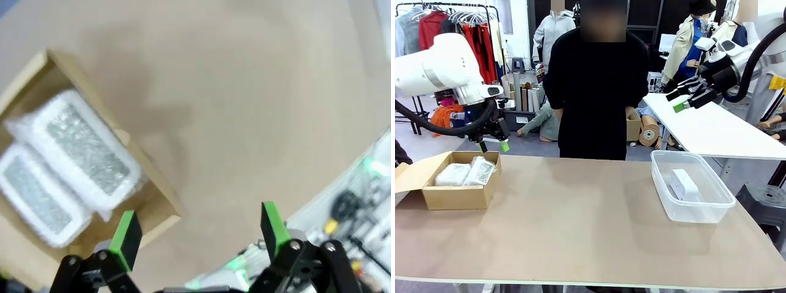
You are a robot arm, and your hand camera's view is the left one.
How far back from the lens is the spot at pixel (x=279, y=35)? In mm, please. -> 301 mm
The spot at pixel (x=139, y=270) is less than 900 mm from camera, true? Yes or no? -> yes
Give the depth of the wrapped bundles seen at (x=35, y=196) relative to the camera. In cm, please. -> 22.0 cm
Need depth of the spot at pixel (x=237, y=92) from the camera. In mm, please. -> 317 mm
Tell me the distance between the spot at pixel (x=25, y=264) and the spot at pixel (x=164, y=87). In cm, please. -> 35.9 cm
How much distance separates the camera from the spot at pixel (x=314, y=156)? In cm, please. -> 41.3 cm
